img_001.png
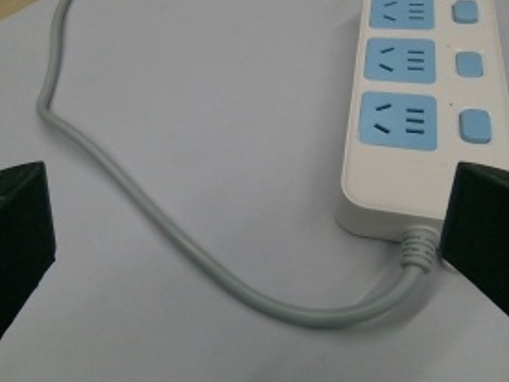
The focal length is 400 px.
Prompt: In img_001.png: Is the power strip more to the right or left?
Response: right

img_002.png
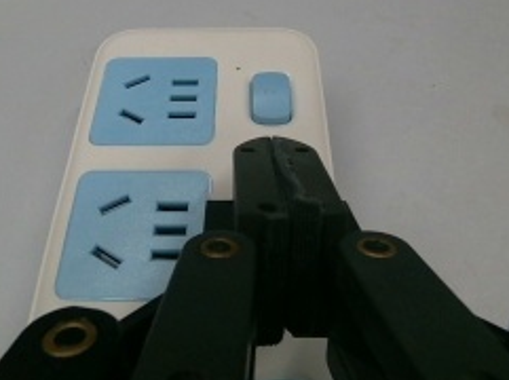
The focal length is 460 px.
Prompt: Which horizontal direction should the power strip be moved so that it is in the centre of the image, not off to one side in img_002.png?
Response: right

